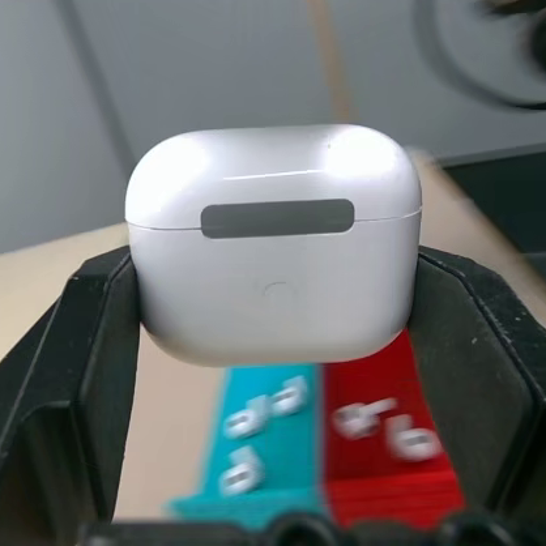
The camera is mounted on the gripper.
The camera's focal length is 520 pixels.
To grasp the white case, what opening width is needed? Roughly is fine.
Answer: roughly 5 centimeters
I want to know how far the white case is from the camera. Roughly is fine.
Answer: roughly 9 centimeters
